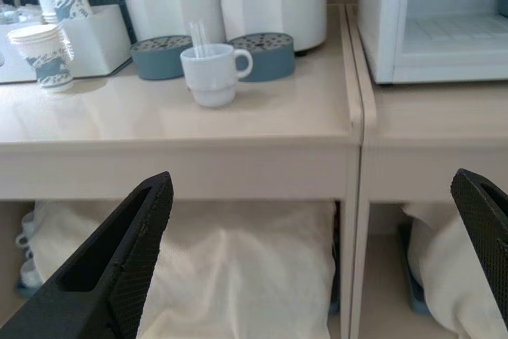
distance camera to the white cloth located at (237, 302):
75.1 cm
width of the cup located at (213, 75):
9.9 cm
